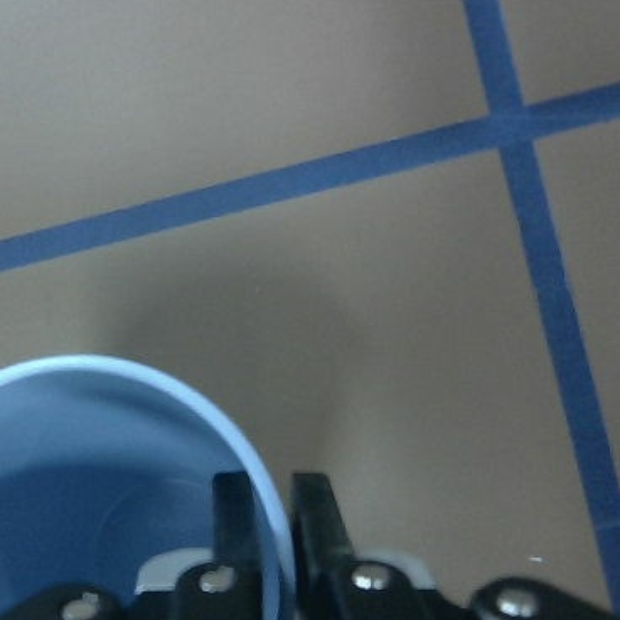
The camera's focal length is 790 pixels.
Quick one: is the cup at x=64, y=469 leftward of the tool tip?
Yes
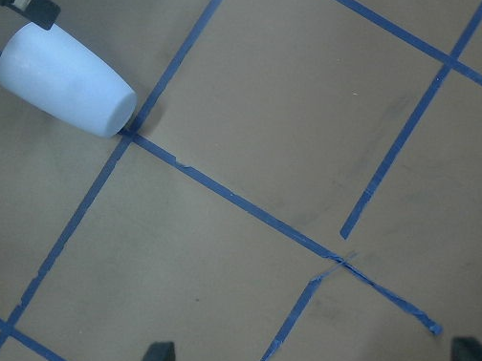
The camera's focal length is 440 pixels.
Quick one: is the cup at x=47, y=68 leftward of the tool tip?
Yes
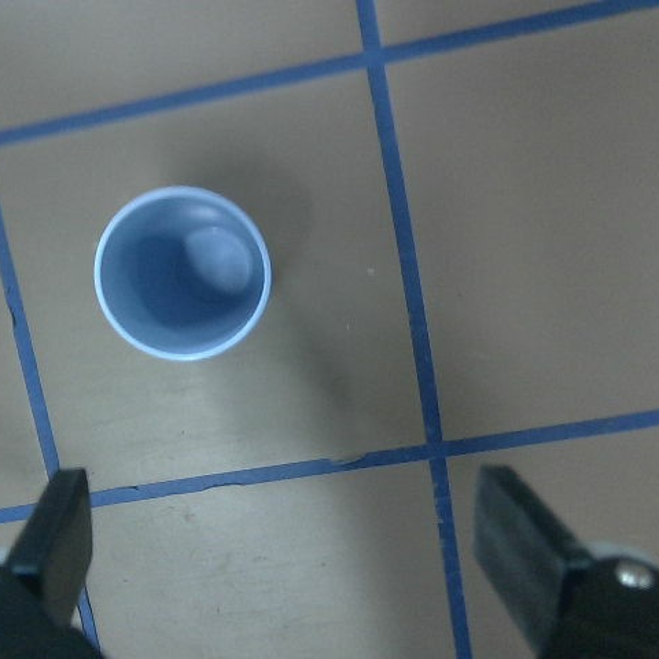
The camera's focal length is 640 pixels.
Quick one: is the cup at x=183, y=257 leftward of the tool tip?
Yes
